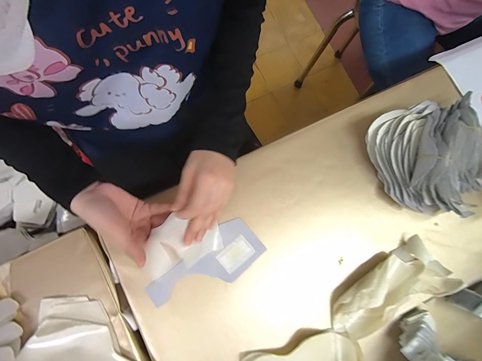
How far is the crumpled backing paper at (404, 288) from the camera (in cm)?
38.4
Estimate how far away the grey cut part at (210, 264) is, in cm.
39.2
